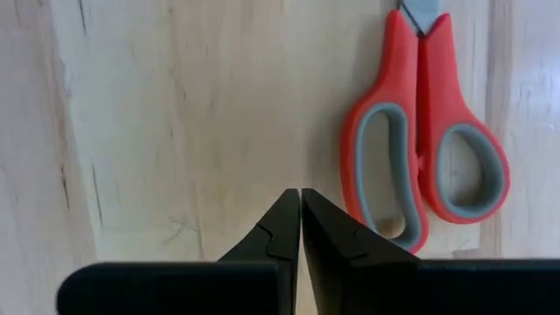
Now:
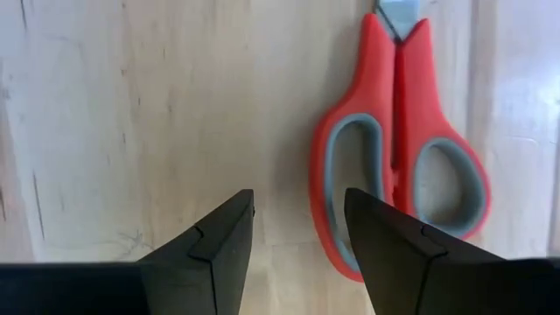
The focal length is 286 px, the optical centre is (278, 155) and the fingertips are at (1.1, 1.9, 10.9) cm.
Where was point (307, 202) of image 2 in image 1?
[340, 188]
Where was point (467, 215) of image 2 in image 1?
[486, 197]
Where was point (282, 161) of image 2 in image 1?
[315, 150]
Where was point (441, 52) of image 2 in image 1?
[461, 44]
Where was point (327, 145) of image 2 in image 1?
[357, 133]
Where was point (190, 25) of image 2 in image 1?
[229, 27]
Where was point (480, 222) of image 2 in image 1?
[499, 203]
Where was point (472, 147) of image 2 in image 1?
[492, 132]
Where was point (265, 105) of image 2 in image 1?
[298, 99]
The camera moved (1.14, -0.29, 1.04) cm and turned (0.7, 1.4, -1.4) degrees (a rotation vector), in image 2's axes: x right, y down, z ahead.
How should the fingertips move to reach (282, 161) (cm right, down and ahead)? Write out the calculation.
Same point in image 1: (315, 150)
Lens distortion: small
Corrected for the turn = (315, 150) rotated by (-0.7, -1.4, 1.4) degrees = (308, 154)
Parallax in x = 308 − 282 = 26 px
Pixels from centre = 308 − 278 = 30 px
Depth = (focal length × move right − pixels from centre × move ahead) ÷ parallax = (286 × 1.14 − 30 × 1.04) ÷ 26 = (326.04 − 31.2) ÷ 26 = 294.84 ÷ 26 = 11.3 cm
Right of the camera = (x − centre x) × depth ÷ focal length = (282 − 278) × 11.3 ÷ 286 = 0.2 cm
Down from the camera = (y − centre y) × depth ÷ focal length = (161 − 155) × 11.3 ÷ 286 = 0.2 cm
From the fingertips = (right, down, depth) − fingertips = (0.2, 0.2, 11.3) − (1.1, 1.9, 10.9) = (-0.9, -1.7, 0.4) cm
Would the fingertips close on that exact spot? maybe
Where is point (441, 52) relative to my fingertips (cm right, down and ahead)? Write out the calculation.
Same point in image 1: (461, 44)
Lens distortion: small
Corrected for the turn = (461, 44) rotated by (-0.7, -1.4, 1.4) degrees = (453, 54)
Parallax in x = 453 − 441 = 12 px
Pixels from centre = 453 − 278 = 175 px
Depth = (focal length × move right − pixels from centre × move ahead) ÷ parallax = (286 × 1.14 − 175 × 1.04) ÷ 12 = (326.04 − 182) ÷ 12 = 144.04 ÷ 12 = 12.0 cm
Right of the camera = (x − centre x) × depth ÷ focal length = (441 − 278) × 12.0 ÷ 286 = 6.8 cm
Down from the camera = (y − centre y) × depth ÷ focal length = (52 − 155) × 12.0 ÷ 286 = -4.3 cm
From the fingertips = (right, down, depth) − fingertips = (6.8, -4.3, 12.0) − (1.1, 1.9, 10.9) = (5.7, -6.2, 1.1) cm
Would the fingertips close on that exact spot? no
